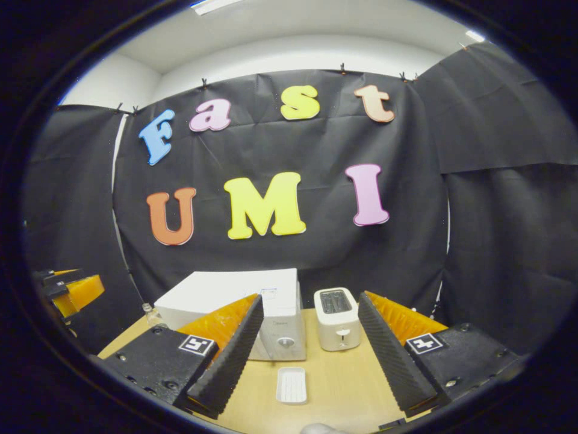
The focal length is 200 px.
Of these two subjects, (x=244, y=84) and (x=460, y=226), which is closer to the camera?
(x=460, y=226)

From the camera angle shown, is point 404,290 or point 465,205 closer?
point 465,205

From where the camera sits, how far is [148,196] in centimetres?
87.4

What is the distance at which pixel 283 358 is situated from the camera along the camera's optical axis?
406 mm

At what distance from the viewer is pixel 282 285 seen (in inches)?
20.99

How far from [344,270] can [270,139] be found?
78.5 centimetres

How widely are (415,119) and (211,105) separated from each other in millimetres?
1118

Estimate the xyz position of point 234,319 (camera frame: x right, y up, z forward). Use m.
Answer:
(-0.036, -0.074, 0.104)

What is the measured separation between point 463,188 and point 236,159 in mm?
1080

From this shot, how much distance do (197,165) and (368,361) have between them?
1136 mm

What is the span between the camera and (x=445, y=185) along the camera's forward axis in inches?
29.04

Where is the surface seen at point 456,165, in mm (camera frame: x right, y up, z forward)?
(772, 284, 615)

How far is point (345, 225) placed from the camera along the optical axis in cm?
82.9

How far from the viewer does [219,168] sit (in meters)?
0.870

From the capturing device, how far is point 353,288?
83.9 cm

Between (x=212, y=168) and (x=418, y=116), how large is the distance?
1.128 m

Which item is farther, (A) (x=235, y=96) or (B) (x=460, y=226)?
(A) (x=235, y=96)

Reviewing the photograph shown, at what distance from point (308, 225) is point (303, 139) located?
0.458 meters

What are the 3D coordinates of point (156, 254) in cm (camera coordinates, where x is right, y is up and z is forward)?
(-76.5, -23.5, 89.2)

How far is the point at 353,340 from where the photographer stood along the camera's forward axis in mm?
437

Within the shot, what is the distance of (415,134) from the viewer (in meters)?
0.742
